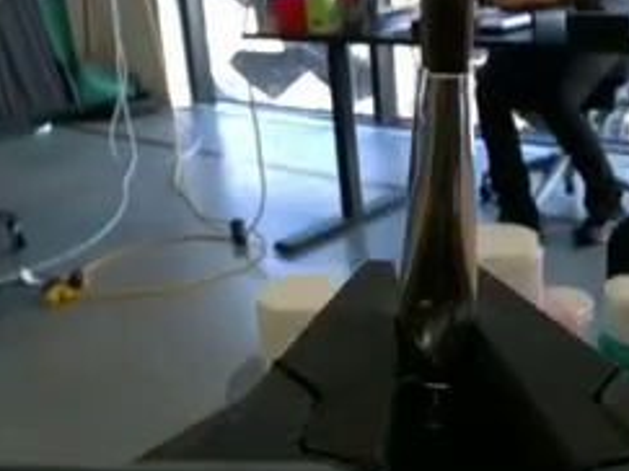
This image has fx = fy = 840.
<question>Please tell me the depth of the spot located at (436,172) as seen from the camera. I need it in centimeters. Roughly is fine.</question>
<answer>8</answer>
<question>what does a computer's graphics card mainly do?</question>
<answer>it mainly handles drawing the images and video you see on the screen.</answer>
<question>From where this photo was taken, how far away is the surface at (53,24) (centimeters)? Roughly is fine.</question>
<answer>523</answer>
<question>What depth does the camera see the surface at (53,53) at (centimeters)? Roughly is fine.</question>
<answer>522</answer>
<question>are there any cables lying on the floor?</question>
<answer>yes, there are</answer>
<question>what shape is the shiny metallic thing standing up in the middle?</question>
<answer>it's a long, rounded shape like a narrow bottle or tube.</answer>
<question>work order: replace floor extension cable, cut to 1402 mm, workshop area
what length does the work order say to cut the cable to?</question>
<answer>it says to cut the cable to 1402 mm.</answer>
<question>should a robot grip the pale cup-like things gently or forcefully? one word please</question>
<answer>gently</answer>
